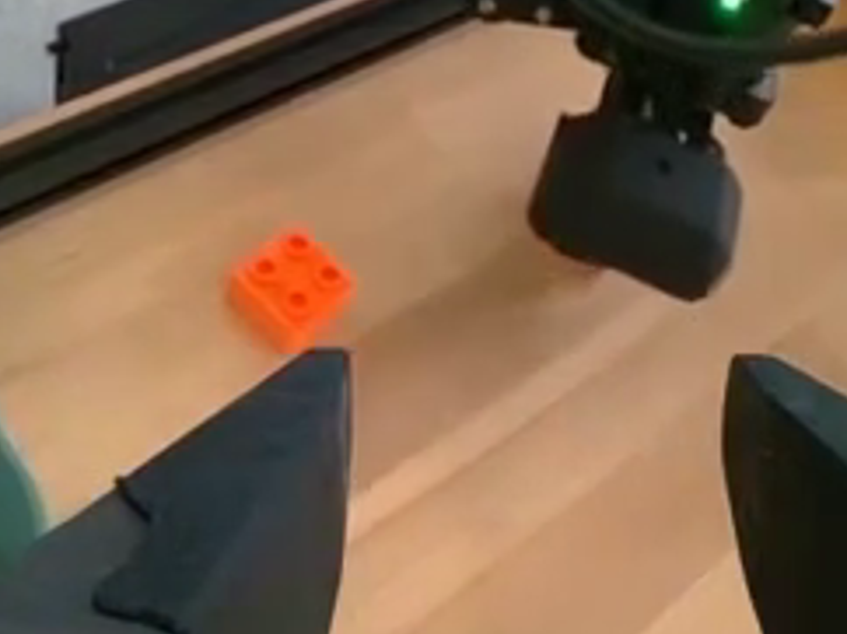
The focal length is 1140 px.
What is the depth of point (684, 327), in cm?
47.2
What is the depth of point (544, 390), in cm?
43.6
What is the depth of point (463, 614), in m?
0.38
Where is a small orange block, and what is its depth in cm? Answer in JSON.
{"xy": [292, 285], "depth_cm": 40.6}
